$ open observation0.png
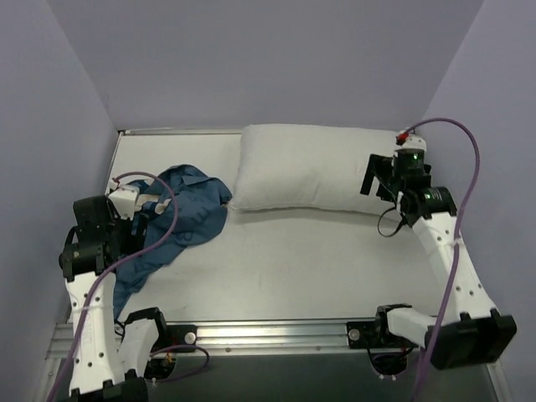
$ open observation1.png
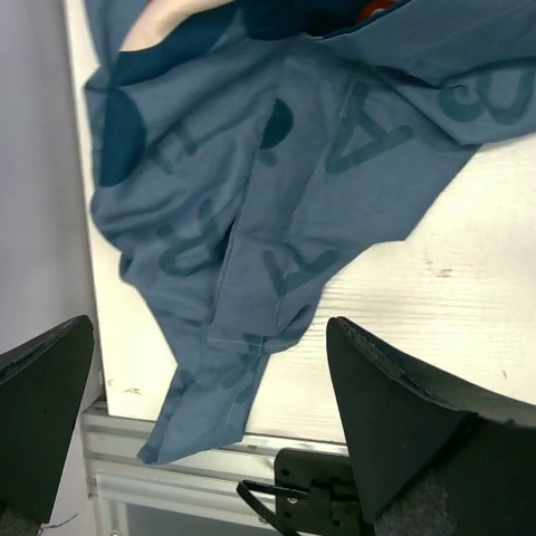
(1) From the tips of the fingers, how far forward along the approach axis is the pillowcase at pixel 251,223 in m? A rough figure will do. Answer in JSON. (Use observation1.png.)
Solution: {"value_m": 0.12}
